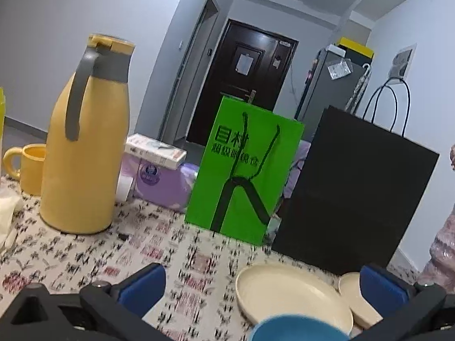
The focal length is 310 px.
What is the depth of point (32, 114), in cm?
263.7
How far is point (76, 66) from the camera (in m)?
2.53
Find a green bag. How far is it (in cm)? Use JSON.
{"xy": [244, 172], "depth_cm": 63.3}
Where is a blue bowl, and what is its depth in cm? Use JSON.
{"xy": [297, 333], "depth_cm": 35.4}
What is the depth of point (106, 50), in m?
0.38
